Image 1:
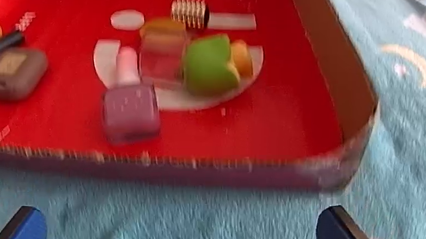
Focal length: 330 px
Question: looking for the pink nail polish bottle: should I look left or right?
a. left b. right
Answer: a.

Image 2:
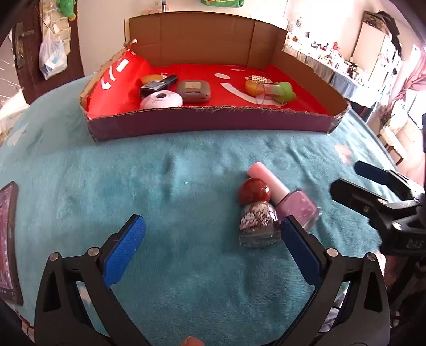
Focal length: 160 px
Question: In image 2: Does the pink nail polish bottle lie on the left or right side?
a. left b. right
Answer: b.

